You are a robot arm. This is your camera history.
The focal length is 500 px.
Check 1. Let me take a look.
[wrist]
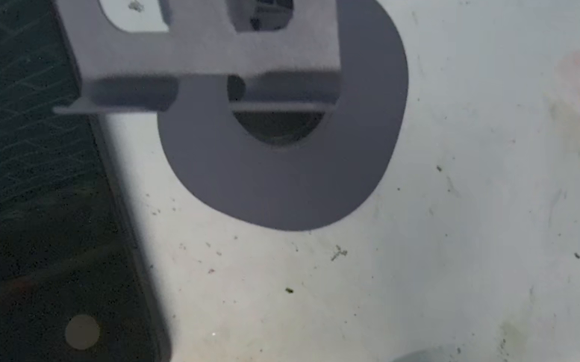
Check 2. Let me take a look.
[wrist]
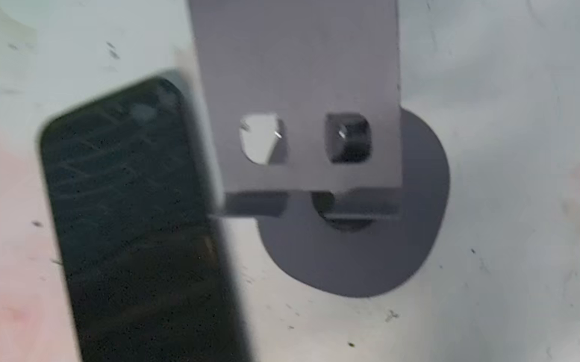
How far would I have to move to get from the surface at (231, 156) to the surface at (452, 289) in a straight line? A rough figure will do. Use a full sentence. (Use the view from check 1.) The surface at (231, 156) and the surface at (452, 289) are 87 mm apart.
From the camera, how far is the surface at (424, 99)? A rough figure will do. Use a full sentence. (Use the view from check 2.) Measured from the camera, the surface at (424, 99) is 229 mm away.
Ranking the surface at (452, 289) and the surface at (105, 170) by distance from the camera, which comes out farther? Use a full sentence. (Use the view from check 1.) Of the pair the surface at (452, 289) and the surface at (105, 170), the one farther out is the surface at (105, 170).
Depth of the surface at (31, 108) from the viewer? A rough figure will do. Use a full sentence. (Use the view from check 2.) Measured from the camera, the surface at (31, 108) is 290 mm away.
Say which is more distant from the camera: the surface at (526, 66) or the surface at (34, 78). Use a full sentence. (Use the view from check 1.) For the surface at (526, 66) versus the surface at (34, 78), the deeper object is the surface at (34, 78).
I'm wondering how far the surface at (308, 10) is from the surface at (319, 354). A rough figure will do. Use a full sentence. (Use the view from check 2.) From the surface at (319, 354) to the surface at (308, 10) it is 124 mm.
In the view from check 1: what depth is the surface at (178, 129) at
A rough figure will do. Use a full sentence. The surface at (178, 129) lies at roughly 192 mm from the camera.
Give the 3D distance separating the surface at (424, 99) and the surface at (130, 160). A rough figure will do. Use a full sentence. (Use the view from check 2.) From the surface at (424, 99) to the surface at (130, 160) it is 135 mm.
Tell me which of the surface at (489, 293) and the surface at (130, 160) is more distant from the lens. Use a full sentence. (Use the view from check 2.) Between the surface at (489, 293) and the surface at (130, 160), the more distant from the lens is the surface at (130, 160).
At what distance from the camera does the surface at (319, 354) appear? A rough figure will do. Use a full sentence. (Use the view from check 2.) The distance between the camera and the surface at (319, 354) comes out to 208 mm.
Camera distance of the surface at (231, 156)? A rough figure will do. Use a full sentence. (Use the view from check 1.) The range from the camera to the surface at (231, 156) is 186 mm.
